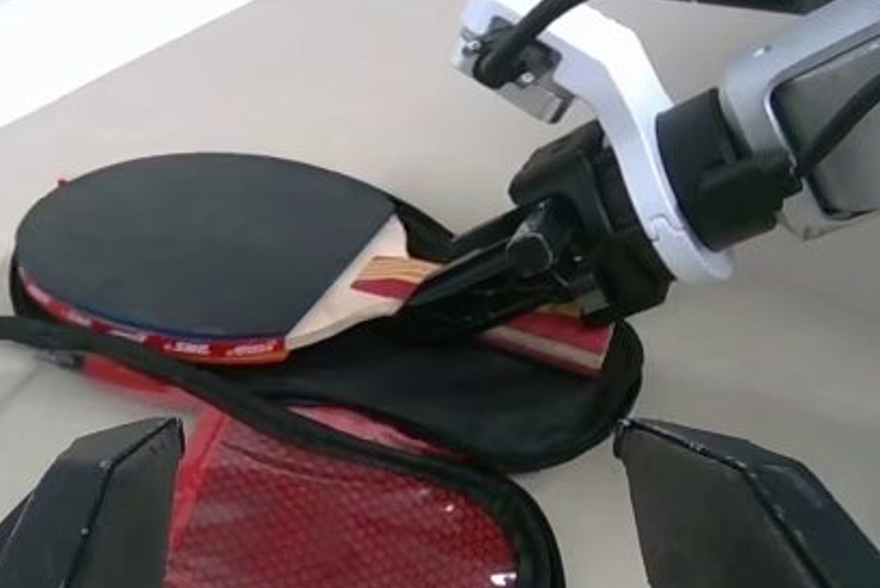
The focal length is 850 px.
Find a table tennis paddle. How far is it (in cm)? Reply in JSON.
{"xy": [330, 261], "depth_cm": 33.7}
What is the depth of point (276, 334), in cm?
29.7
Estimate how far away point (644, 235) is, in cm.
26.2
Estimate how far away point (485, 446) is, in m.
0.277
